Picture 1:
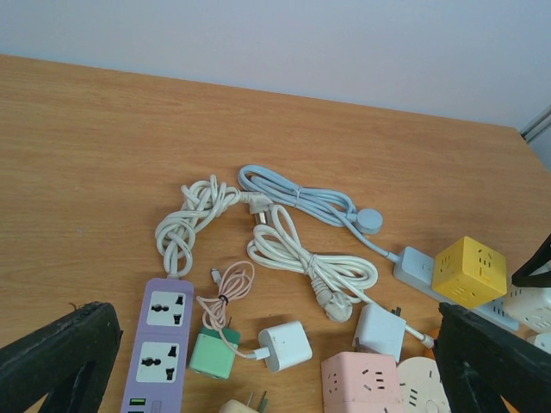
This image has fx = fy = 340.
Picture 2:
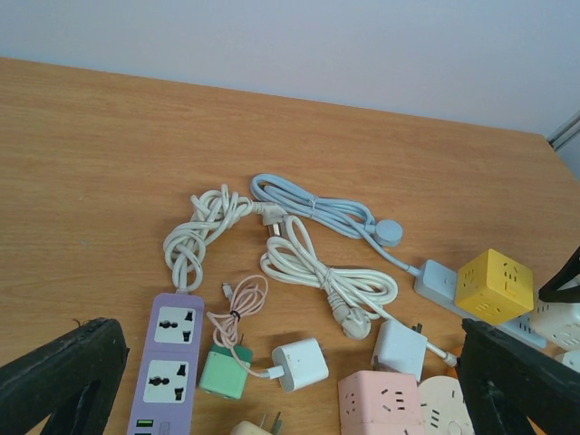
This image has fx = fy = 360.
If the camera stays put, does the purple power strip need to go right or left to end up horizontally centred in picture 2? Right.
